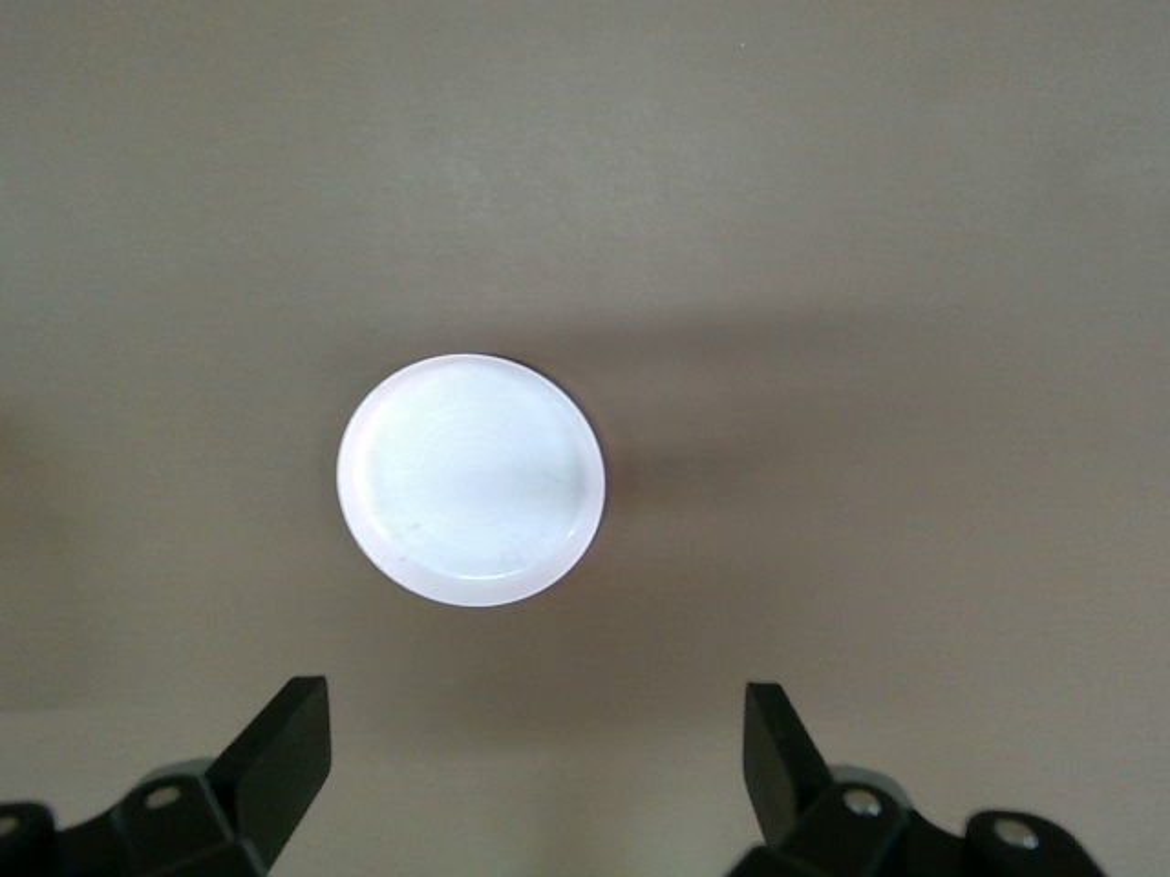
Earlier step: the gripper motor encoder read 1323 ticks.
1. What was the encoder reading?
1323 ticks
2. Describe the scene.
A round white object with a pale rim sits on a plain, grayish-beige surface. Two black gripper fingers reach in from the bottom corners, and soft shadows fall across the surface.
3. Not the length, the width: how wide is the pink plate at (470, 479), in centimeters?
18.7 centimeters
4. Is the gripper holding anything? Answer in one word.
No
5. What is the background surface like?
Plain, smooth grayish-beige
